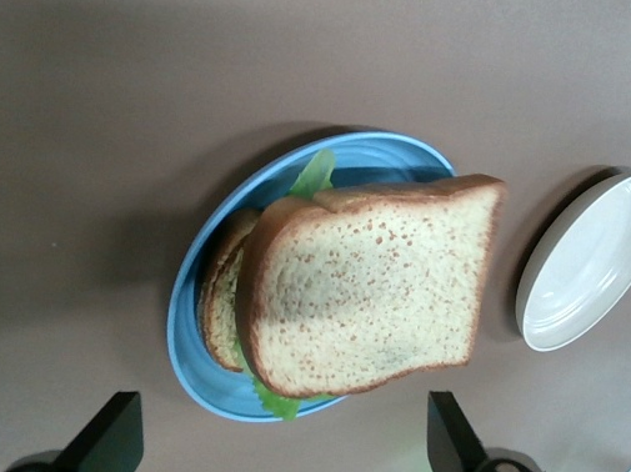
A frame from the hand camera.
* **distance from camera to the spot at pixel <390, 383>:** 42.3cm
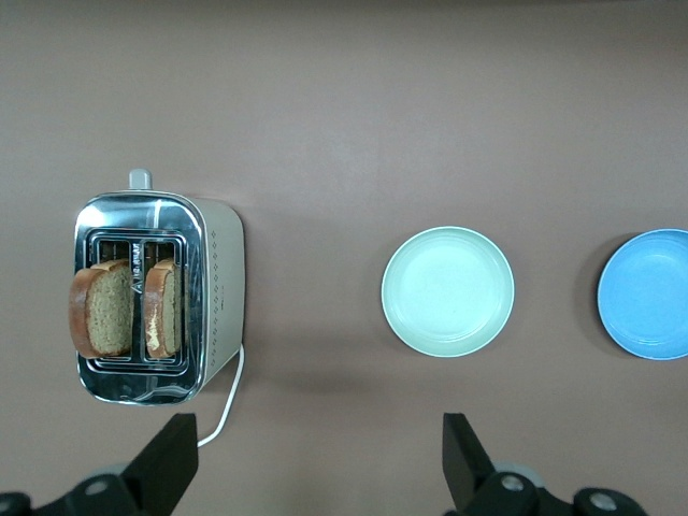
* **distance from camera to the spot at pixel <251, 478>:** 68.1cm
